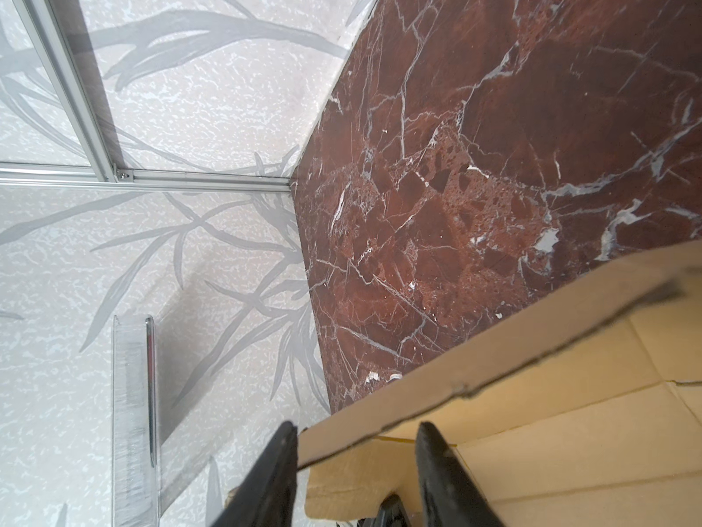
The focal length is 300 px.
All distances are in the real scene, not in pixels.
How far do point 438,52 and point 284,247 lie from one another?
585 millimetres

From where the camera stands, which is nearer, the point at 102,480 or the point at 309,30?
the point at 309,30

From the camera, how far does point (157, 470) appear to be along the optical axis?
1.666 feet

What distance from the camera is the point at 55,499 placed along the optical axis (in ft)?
1.653

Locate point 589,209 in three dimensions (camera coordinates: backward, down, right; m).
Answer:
(-0.211, -0.036, 0.171)

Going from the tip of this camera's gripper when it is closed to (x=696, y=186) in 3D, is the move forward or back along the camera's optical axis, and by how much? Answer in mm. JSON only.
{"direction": "forward", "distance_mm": 73}

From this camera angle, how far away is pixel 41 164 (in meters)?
0.594

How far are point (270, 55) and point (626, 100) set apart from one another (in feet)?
1.607

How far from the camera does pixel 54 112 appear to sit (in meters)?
0.501

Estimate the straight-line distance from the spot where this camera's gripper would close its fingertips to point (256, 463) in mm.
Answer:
31

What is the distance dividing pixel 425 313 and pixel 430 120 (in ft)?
0.697

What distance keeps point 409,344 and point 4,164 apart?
0.804 meters

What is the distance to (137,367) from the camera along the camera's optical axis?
0.526 meters

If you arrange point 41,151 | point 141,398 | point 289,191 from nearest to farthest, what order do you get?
point 141,398 < point 41,151 < point 289,191

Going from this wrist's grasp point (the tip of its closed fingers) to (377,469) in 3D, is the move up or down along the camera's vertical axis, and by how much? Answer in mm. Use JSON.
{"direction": "down", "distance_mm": 66}

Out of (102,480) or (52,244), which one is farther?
(52,244)

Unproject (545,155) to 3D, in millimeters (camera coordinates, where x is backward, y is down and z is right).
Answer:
(-235, -80, 155)

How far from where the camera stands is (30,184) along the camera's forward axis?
598mm

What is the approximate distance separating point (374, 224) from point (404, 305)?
126mm

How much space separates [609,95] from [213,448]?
78.0 centimetres

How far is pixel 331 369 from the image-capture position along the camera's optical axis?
637mm

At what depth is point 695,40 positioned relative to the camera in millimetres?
164

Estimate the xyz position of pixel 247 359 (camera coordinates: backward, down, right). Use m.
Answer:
(-0.694, 0.210, -0.242)

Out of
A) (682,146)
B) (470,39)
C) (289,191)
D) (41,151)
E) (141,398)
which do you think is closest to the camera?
(682,146)

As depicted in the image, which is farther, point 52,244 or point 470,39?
point 52,244

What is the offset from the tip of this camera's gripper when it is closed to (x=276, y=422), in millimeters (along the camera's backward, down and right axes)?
(-591, 293, -172)

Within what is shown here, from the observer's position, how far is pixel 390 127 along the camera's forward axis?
39.9cm
